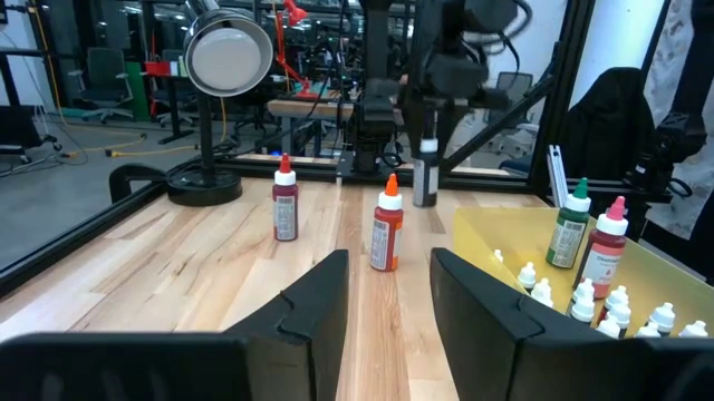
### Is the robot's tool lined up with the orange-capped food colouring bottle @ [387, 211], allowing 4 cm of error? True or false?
False

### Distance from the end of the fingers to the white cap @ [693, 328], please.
~36.1 cm

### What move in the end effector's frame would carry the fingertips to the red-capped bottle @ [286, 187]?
Left: 11.0 cm, down: 8.8 cm, forward: 36.2 cm

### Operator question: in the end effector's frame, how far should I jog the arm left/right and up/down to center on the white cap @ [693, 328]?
Right: 28.3 cm, down: 15.5 cm

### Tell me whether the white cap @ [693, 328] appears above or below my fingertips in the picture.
Below

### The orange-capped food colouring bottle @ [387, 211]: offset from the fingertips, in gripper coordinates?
Right: 2.1 cm, down: 9.6 cm, forward: 29.7 cm

